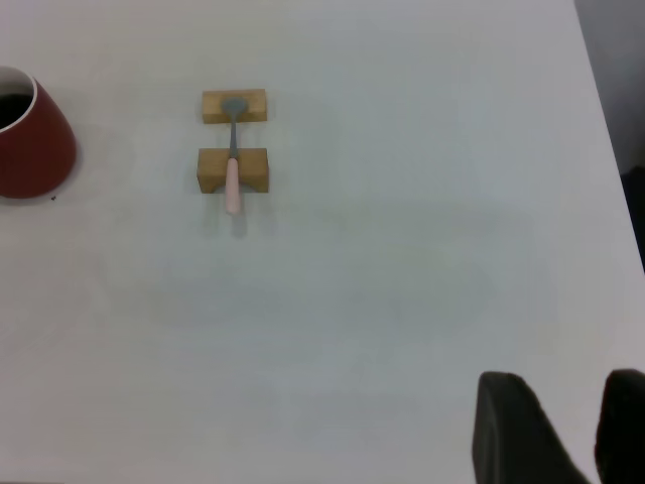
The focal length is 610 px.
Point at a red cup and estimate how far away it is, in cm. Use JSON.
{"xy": [31, 141], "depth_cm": 50.9}
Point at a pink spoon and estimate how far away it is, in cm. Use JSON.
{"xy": [233, 161], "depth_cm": 53.4}
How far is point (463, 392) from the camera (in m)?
0.471
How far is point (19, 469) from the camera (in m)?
0.436
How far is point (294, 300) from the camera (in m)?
0.503
